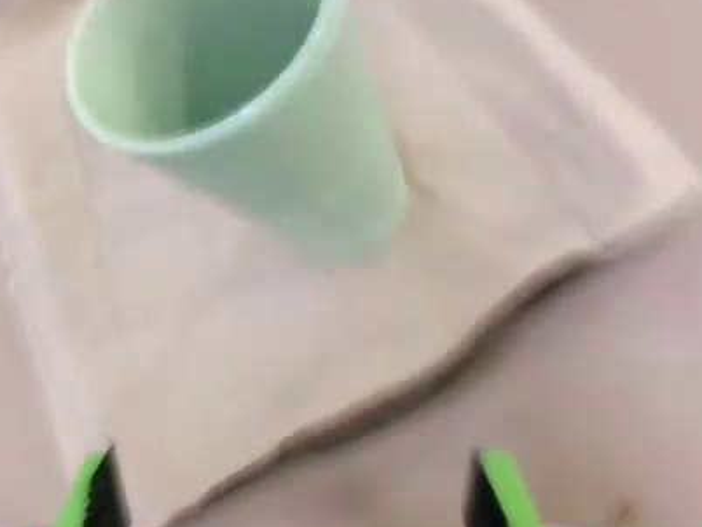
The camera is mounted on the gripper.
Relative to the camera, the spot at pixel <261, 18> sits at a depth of 21 cm.
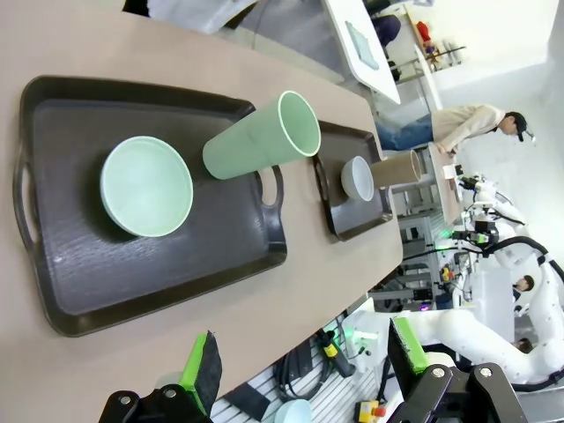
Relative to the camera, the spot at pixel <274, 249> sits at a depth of 63 cm.
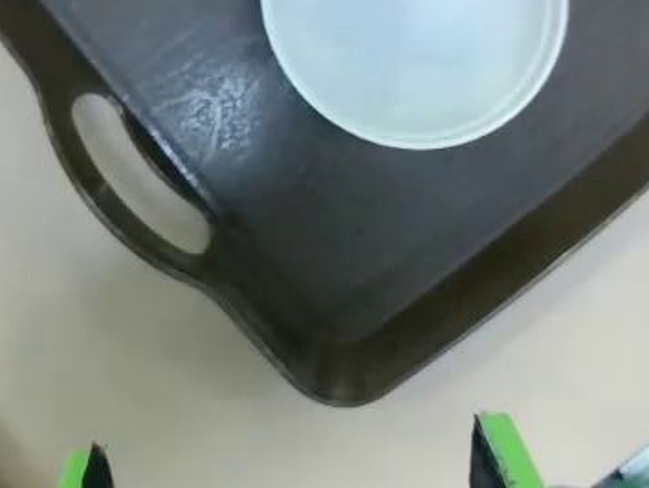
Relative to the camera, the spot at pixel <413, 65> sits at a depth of 27 cm.
